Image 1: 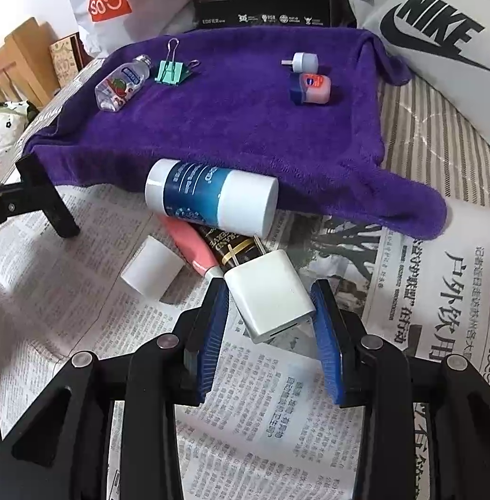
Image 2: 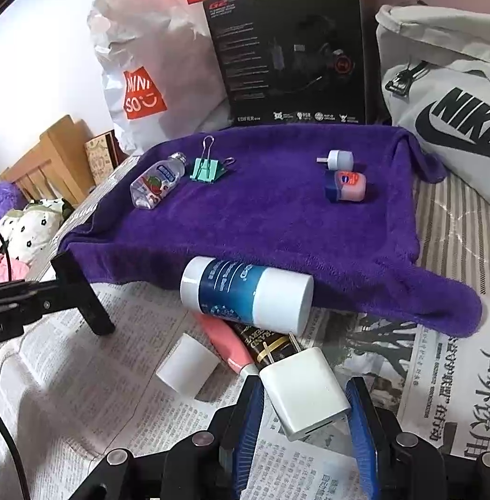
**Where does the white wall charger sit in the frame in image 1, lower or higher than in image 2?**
higher

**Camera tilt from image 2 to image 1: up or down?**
down

